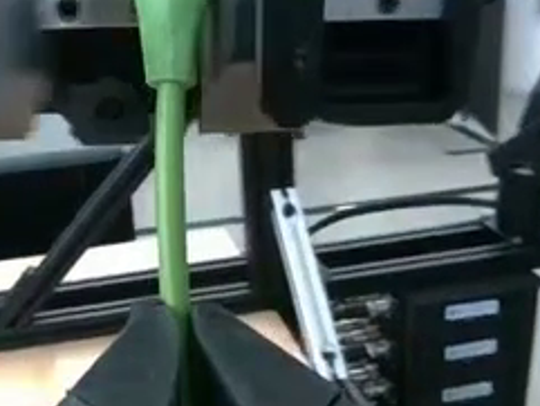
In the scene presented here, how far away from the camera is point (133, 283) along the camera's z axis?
63.7 cm

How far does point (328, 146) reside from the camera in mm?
3640

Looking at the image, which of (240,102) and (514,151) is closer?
(240,102)

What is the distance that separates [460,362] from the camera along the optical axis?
27.16 inches

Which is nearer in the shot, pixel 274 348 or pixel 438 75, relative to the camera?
pixel 274 348

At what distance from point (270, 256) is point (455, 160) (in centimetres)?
291.0

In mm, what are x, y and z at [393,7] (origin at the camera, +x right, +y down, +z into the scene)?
(30, -49, 193)

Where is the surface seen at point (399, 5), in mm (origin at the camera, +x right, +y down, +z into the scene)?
(31, -50, 193)

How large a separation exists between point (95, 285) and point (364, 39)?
1.573ft

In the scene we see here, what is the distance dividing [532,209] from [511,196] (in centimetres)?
2.2

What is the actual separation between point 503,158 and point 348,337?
209 mm

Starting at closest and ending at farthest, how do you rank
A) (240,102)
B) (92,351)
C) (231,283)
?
1. (240,102)
2. (92,351)
3. (231,283)

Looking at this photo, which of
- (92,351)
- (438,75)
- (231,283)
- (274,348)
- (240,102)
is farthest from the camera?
(231,283)

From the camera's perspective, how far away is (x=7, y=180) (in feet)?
2.757

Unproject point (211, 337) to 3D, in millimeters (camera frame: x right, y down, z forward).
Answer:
(-8, 17, 92)

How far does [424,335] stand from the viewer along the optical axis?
67.2 cm

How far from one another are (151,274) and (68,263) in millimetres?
102

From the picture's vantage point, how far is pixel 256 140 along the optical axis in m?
0.575

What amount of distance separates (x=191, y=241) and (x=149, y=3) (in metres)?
0.634

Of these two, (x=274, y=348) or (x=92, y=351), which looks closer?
(x=274, y=348)

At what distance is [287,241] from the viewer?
57.8cm

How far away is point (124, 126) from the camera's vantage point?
0.196 m

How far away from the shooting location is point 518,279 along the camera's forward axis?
687mm
